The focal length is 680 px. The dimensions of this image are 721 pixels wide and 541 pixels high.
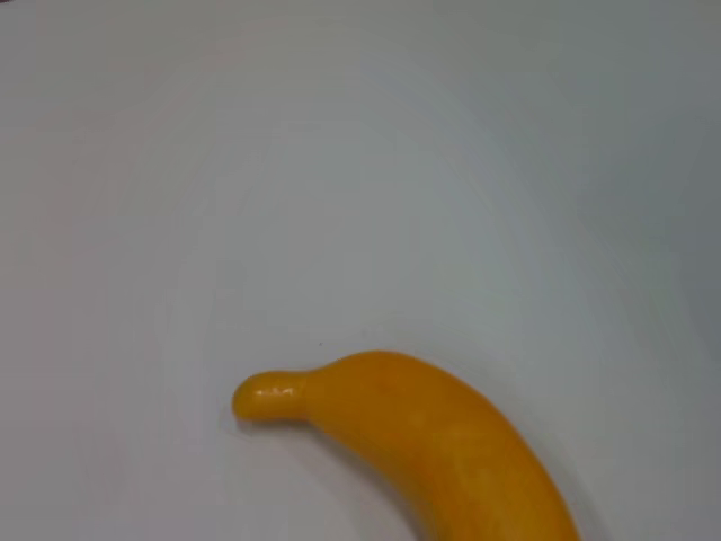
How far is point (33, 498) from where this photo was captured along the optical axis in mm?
223

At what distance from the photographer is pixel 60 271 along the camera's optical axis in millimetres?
288

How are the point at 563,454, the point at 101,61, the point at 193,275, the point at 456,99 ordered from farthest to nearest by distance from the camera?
the point at 101,61 → the point at 456,99 → the point at 193,275 → the point at 563,454

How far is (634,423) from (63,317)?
0.696 feet

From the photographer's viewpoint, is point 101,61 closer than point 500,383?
No

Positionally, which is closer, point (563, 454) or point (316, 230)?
point (563, 454)

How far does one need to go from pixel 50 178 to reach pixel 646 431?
0.910 feet

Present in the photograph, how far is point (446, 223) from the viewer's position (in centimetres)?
28.7

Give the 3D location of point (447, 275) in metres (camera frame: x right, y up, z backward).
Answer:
(0.037, -0.001, -0.267)

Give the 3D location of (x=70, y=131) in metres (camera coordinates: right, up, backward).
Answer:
(-0.144, 0.073, -0.353)

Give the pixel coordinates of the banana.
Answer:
(427, 433)

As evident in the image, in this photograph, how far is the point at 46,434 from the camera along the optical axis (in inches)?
9.36

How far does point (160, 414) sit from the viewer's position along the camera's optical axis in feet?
0.784

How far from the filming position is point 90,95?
1.224 feet

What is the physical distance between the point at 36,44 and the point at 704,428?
40.2 centimetres

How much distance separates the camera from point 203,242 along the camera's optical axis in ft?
0.959

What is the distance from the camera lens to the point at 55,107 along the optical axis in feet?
1.206

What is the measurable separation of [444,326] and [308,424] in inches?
2.43
